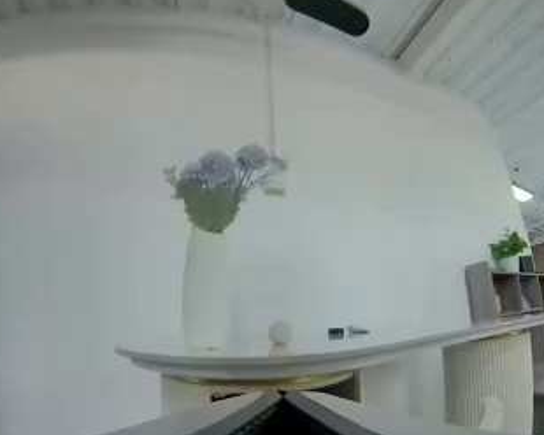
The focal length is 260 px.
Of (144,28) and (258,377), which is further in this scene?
(144,28)

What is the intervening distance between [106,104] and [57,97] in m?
0.26

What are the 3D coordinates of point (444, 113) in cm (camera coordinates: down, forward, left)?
(-82.4, 175.1, -127.7)

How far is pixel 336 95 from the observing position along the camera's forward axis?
142.3 centimetres

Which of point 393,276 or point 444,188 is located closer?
point 393,276

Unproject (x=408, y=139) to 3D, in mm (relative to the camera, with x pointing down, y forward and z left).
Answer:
(-479, 1452, -790)

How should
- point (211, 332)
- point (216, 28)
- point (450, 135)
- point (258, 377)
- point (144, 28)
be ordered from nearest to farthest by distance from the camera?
1. point (258, 377)
2. point (211, 332)
3. point (144, 28)
4. point (216, 28)
5. point (450, 135)

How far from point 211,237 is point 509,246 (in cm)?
169.9

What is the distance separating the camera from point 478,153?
1687mm

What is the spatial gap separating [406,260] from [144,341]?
1.09 meters

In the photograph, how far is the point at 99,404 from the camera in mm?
601

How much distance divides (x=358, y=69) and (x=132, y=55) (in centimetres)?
133.5

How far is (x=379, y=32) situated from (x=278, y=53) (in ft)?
2.68

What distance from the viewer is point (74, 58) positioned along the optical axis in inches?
43.56

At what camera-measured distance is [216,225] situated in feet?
1.33

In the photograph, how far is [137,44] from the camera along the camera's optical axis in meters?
1.23

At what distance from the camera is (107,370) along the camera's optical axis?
2.142ft

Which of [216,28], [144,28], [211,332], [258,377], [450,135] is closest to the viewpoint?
[258,377]

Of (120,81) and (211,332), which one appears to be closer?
(211,332)

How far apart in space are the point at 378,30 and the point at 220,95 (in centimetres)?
130.0

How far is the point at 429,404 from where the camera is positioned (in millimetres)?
852

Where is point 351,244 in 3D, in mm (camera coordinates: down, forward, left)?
(107, 1048, -326)

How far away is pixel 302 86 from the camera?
1.38 m
